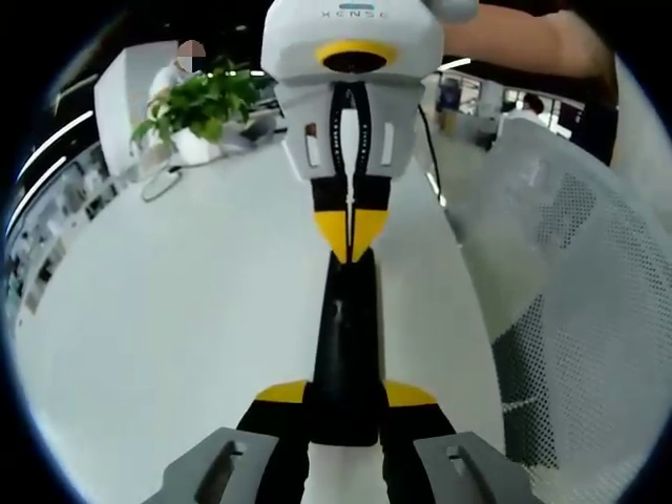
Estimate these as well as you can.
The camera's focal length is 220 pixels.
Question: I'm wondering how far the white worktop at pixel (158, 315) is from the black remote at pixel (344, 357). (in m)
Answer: 0.188 metres

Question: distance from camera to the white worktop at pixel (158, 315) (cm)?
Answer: 15.8 centimetres

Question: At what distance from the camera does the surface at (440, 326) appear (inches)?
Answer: 6.0 inches

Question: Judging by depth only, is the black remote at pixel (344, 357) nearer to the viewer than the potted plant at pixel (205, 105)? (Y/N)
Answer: Y

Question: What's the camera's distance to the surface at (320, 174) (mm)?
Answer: 128 millimetres

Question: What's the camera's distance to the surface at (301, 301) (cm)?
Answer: 17.1 centimetres

